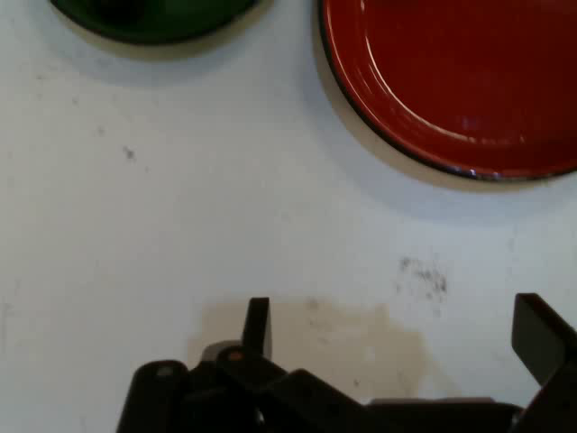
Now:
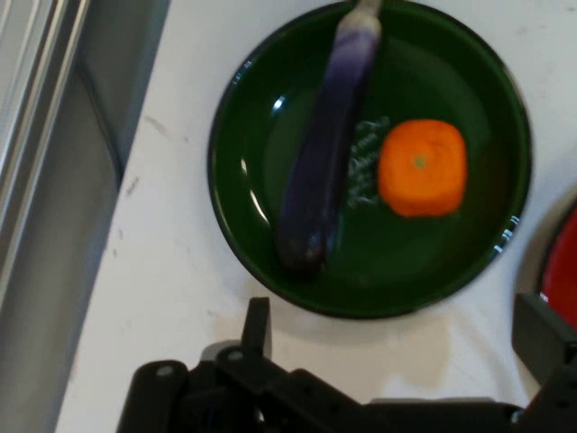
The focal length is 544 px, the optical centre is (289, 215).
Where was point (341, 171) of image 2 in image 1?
out of view
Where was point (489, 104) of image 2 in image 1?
out of view
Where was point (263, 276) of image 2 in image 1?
[80, 17]
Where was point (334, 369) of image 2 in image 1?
[162, 109]
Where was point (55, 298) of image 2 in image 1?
out of view
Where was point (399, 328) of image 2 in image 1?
[218, 63]
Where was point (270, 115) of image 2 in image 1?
out of view
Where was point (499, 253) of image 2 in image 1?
out of view
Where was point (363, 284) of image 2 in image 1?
[180, 22]
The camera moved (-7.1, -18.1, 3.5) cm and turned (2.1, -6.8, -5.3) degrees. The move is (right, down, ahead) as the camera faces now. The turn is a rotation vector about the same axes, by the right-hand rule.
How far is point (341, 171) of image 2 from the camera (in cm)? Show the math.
Match in image 1: out of view, so can't triangulate
Estimated depth ≈ 38.3 cm
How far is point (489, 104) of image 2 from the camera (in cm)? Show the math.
Match in image 1: out of view, so can't triangulate
Estimated depth ≈ 37.2 cm
